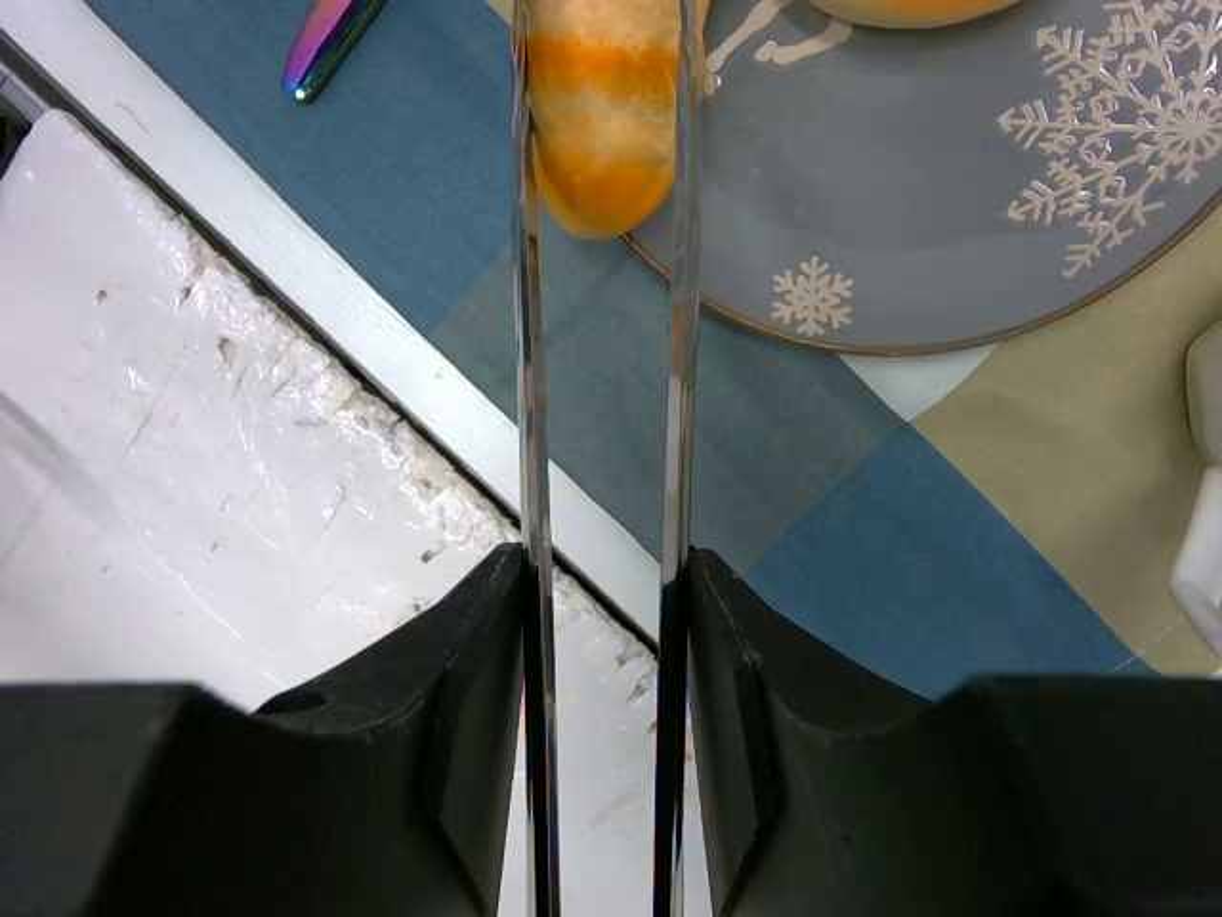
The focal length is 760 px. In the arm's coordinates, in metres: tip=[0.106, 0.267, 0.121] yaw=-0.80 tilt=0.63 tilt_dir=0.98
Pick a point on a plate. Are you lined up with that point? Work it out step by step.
Plate: pixel (917, 213)
Going straight down, the gripper lands at: (659, 438)
Gap right in the picture ≈ 0.077 m
Gap up in the picture ≈ 0.073 m
Picture right, in the arm's axes = (cos(yaw), sin(yaw)) = (cos(-0.80), sin(-0.80)) = (0.697, -0.717)
Picture up, in the arm's axes = (-sin(yaw), cos(yaw)) = (0.717, 0.697)
Move = gap right · picture right + gap up · picture up = 0.077 · (0.697, -0.717) + 0.073 · (0.717, 0.697) = (0.106, -0.004) m
Target = tip + move = (0.106, 0.267) + (0.106, -0.004) = (0.212, 0.263) m
Distance to move = √(0.106² + (-0.004)²) = 0.106 m
Lined up (within 0.02 m)? 0.106 ≥ 0.02, so no
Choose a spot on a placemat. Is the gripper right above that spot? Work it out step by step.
Placemat: pixel (575, 402)
Going straight down, the gripper lands at: (659, 438)
Gap right in the picture ≈ -0.028 m
Gap up in the picture ≈ 0.012 m
Picture right, in the arm's axes = (cos(yaw), sin(yaw)) = (cos(-0.80), sin(-0.80)) = (0.697, -0.717)
Picture up, in the arm's axes = (-sin(yaw), cos(yaw)) = (0.717, 0.697)
Move = gap right · picture right + gap up · picture up = -0.028 · (0.697, -0.717) + 0.012 · (0.717, 0.697) = (-0.011, 0.028) m
Target = tip + move = (0.106, 0.267) + (-0.011, 0.028) = (0.095, 0.295) m
Distance to move = √((-0.011)² + 0.028²) = 0.030 m
Lined up (within 0.02 m)? 0.030 ≥ 0.02, so no
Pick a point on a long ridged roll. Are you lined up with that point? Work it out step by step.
Long ridged roll: pixel (596, 161)
Going straight down, the gripper lands at: (659, 438)
Gap right in the picture ≈ -0.011 m
Gap up in the picture ≈ 0.083 m
Picture right, in the arm's axes = (cos(yaw), sin(yaw)) = (cos(-0.80), sin(-0.80)) = (0.697, -0.717)
Picture up, in the arm's axes = (-sin(yaw), cos(yaw)) = (0.717, 0.697)
Move = gap right · picture right + gap up · picture up = -0.011 · (0.697, -0.717) + 0.083 · (0.717, 0.697) = (0.052, 0.066) m
Target = tip + move = (0.106, 0.267) + (0.052, 0.066) = (0.158, 0.333) m
Distance to move = √(0.052² + 0.066²) = 0.084 m
Lined up (within 0.02 m)? 0.084 ≥ 0.02, so no
